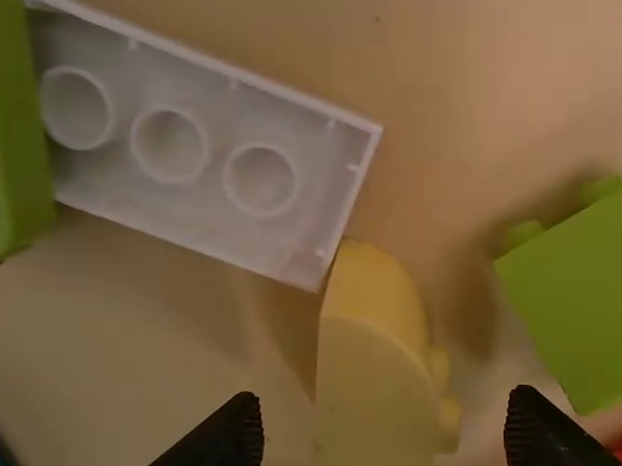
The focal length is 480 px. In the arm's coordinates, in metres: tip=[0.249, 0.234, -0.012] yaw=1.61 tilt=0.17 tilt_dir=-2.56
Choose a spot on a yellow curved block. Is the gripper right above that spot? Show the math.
Yellow curved block: pixel (374, 432)
Going straight down, the gripper lands at: (385, 415)
Gap right in the picture ~ 0.000 m
Gap up in the picture ~ 0.010 m (measured parallel to the ground, though from here the point appears below the landing spot)
Picture right, in the arm's axes = (cos(yaw), sin(yaw)) = (cos(1.61), sin(1.61)) = (-0.039, 0.999)
Picture up, in the arm's axes = (-sin(yaw), cos(yaw)) = (-0.999, -0.039)
Move = gap right * picture right + gap up * picture up = 0.000 * (-0.039, 0.999) + 0.010 * (-0.999, -0.039) = (-0.010, 0.000) m
Target = tip + move = (0.249, 0.234) + (-0.010, 0.000) = (0.239, 0.234) m
Distance to move = sqrt((-0.010)**2 + 0.000**2) = 0.010 m
Lined up (within 0.02 m)? 0.010 < 0.02, so yes
